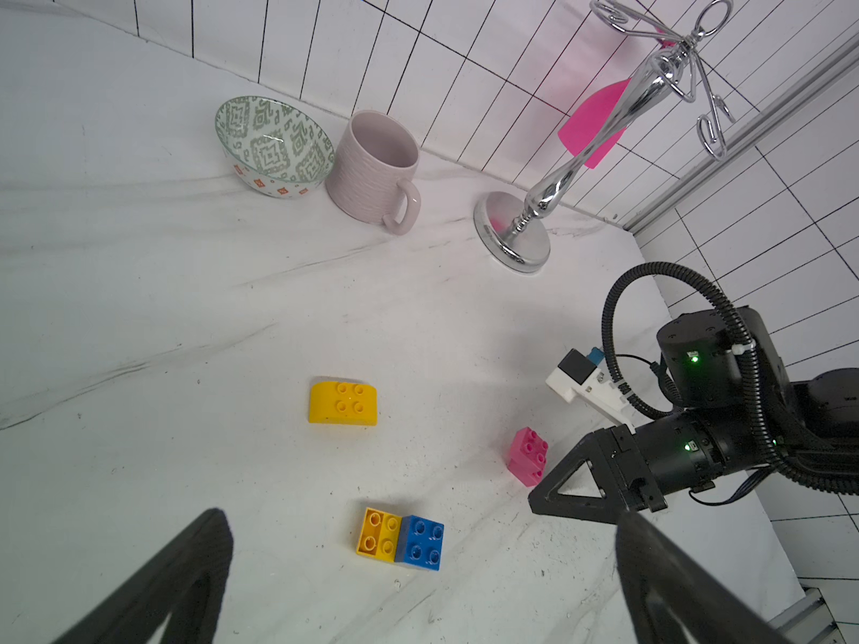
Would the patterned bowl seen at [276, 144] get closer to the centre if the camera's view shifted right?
No
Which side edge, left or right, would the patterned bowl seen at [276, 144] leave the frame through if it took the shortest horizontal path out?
Left
